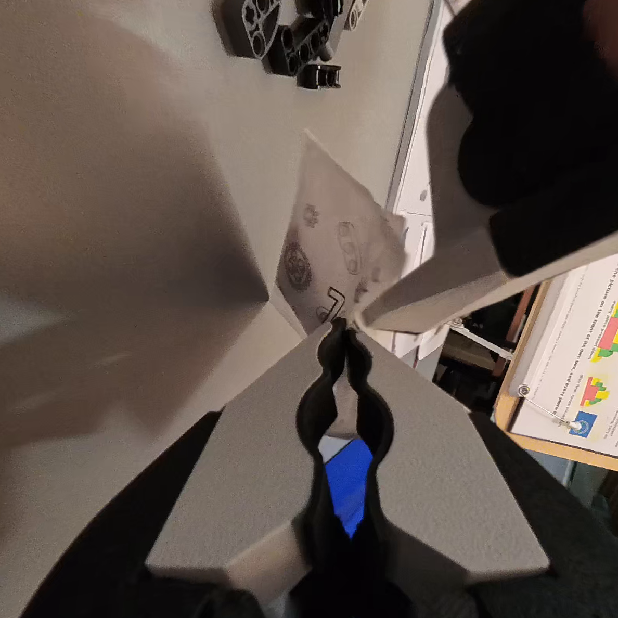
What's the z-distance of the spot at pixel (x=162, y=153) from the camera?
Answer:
roughly 14.4 cm
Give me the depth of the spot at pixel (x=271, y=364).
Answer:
roughly 23.1 cm
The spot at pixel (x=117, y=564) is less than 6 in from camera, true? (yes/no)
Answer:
yes
